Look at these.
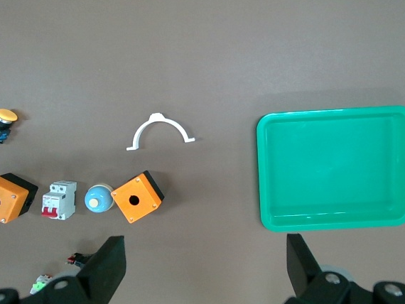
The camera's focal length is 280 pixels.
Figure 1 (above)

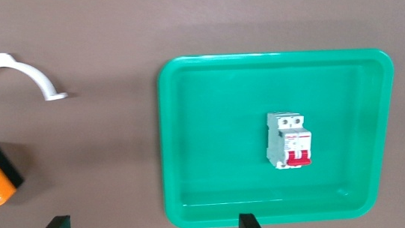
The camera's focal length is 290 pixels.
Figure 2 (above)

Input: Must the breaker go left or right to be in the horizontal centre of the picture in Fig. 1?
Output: Right
